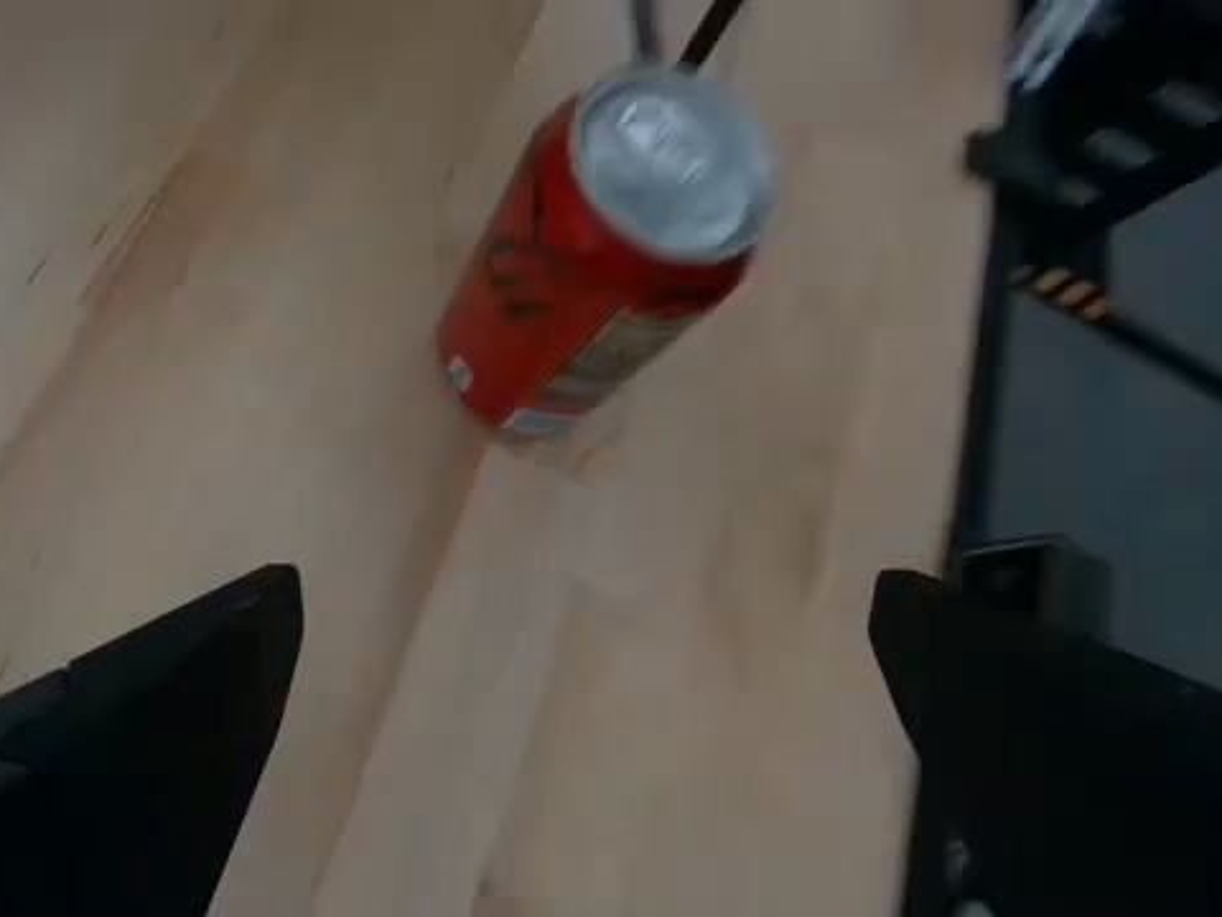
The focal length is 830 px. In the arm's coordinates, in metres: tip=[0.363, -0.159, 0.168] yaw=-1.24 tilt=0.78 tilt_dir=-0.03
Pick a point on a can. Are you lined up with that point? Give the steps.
Can: pixel (619, 240)
Where the gripper would land if it went straight down: (376, 711)
Error right in the picture ≈ 0.029 m
Error up in the picture ≈ 0.096 m
Picture right, in the arm's axes = (cos(yaw), sin(yaw)) = (cos(-1.24), sin(-1.24)) = (0.325, -0.946)
Picture up, in the arm's axes = (-sin(yaw), cos(yaw)) = (0.946, 0.325)
Move = error right · picture right + error up · picture up = 0.029 · (0.325, -0.946) + 0.096 · (0.946, 0.325) = (0.100, 0.004) m
Goal = tip + move = (0.363, -0.159) + (0.100, 0.004) = (0.463, -0.155) m
Length of the move = √(0.100² + 0.004²) = 0.100 m
Lined up (within 0.02 m)? 0.100 ≥ 0.02, so no
